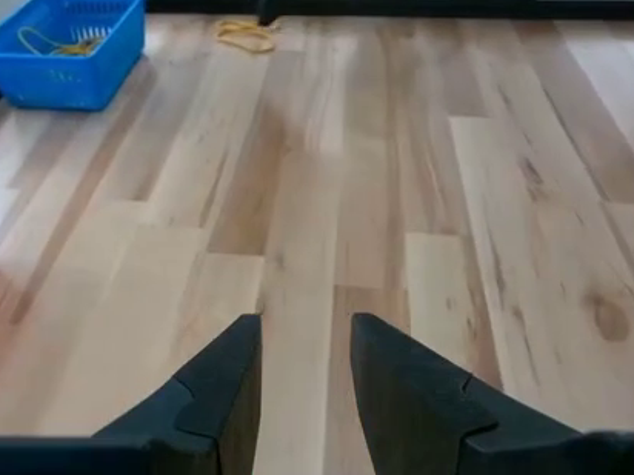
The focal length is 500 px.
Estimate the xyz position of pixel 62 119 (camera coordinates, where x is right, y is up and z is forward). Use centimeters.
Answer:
(-22.4, 10.5, 42.0)

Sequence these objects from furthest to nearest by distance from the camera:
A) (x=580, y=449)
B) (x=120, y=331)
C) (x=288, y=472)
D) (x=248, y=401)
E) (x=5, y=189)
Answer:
(x=5, y=189)
(x=120, y=331)
(x=288, y=472)
(x=248, y=401)
(x=580, y=449)

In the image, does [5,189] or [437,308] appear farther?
[5,189]

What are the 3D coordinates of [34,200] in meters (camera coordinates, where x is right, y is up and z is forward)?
(-0.205, 0.027, 0.344)

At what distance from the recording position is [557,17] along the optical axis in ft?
1.864

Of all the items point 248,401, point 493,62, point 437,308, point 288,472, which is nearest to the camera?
point 248,401

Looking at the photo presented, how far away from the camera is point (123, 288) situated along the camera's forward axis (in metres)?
0.291

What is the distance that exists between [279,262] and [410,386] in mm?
240

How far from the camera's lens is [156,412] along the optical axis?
0.060m

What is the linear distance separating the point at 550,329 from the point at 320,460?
14.6 cm

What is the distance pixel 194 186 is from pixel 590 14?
47.5 cm

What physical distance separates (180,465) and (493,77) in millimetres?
501

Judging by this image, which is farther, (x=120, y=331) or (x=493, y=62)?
(x=493, y=62)

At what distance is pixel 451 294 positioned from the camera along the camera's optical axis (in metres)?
0.298

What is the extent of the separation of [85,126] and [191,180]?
12.8 centimetres

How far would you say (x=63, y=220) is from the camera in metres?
0.331

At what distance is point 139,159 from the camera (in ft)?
1.252

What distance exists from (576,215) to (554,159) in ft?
0.206

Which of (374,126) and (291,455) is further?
(374,126)

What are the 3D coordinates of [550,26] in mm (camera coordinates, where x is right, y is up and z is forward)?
(245, 223, 558)

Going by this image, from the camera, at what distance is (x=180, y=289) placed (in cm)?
29.2

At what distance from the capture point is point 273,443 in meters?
0.230

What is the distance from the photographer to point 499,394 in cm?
7.1
